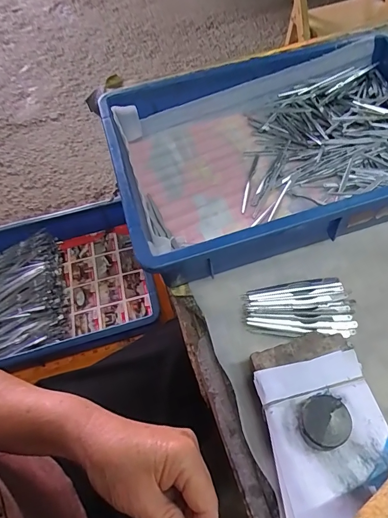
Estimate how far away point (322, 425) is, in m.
0.30
